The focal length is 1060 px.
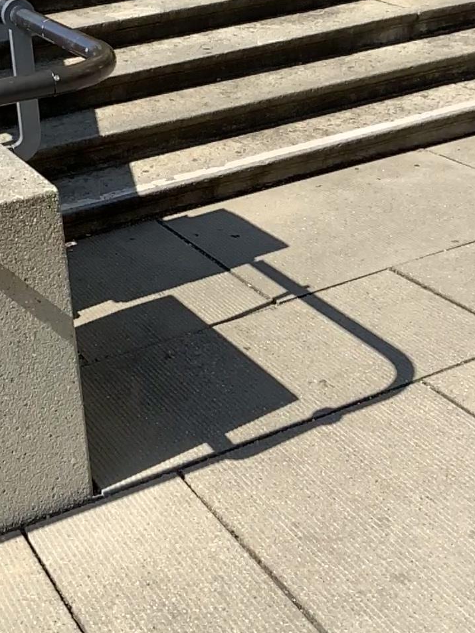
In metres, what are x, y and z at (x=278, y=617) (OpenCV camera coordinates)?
(0.08, 0.59, 2.16)

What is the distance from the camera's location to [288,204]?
13.5 feet

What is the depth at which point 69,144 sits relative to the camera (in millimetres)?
4297

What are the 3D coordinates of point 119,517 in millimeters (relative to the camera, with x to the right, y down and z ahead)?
(-270, 456, 2451)

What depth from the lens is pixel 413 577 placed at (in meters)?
2.24

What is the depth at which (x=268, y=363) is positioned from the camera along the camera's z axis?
305 centimetres

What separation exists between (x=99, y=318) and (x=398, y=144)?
1.91m

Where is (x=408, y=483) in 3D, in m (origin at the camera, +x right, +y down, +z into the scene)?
(0.39, 0.38, 2.53)

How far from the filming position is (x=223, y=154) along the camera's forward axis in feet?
14.7

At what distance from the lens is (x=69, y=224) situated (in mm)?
3921

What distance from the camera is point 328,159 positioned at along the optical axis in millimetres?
4535

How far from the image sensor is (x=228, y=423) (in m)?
2.78

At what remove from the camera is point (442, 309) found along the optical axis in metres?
3.28
